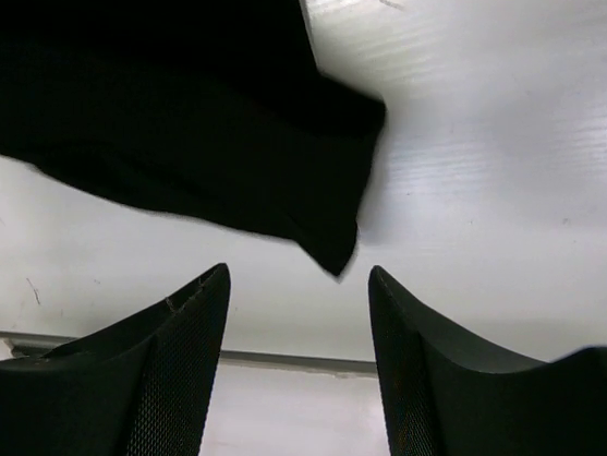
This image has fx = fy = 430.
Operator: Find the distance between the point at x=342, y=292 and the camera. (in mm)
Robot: ~309 mm
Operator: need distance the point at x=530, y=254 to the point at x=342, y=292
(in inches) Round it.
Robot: ~5 in
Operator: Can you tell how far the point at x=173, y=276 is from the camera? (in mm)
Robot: ~376 mm
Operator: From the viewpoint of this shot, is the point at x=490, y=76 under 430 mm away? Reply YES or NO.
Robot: YES
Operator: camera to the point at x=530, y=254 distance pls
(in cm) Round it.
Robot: ~24 cm
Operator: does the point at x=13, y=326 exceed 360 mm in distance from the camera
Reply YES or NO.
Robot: YES
